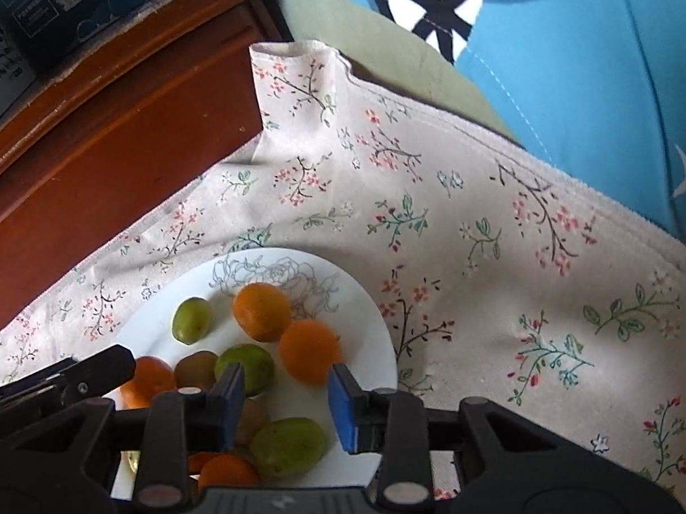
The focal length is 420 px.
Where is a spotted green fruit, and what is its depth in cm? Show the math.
Location: (192, 319)
Edge pixels: (184, 343), (199, 298)
Size in pixels = √((199 − 184)² + (343 − 298)²) = 47 px
Actual size ≈ 3.1 cm
Distance from the camera = focal length × actual size / size in pixels = 420 × 3.1 / 47 = 27.7 cm
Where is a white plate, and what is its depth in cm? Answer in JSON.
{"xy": [320, 290], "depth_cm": 24.2}
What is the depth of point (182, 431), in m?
0.08
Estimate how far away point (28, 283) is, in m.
0.37
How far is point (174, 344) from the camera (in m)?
0.27
